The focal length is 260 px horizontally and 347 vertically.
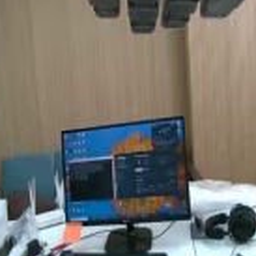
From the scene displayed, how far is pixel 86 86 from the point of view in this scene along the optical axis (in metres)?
2.712

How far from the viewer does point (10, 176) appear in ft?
8.397

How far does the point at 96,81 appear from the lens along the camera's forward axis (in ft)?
8.890

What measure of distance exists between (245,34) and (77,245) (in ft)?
7.225

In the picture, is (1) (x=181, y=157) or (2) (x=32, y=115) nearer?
(1) (x=181, y=157)

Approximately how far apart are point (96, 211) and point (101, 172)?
130 millimetres

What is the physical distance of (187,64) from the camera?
256.7cm

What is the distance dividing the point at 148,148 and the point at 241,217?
422 millimetres

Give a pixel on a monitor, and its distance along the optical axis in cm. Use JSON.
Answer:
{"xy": [128, 169], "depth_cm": 108.6}

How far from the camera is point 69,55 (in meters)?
2.681

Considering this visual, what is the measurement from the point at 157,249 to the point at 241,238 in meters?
0.332

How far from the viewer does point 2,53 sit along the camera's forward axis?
266.2 centimetres

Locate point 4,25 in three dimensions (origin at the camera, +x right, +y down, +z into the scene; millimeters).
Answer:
(-1277, -802, 2639)

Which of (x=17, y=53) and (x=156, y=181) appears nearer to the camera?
(x=156, y=181)

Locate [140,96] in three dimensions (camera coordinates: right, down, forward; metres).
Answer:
(0.138, -0.254, 2.729)

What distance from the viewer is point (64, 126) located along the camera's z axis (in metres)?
2.735

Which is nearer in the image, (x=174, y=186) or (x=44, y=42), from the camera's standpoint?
(x=174, y=186)

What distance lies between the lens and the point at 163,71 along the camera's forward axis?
2.716 m
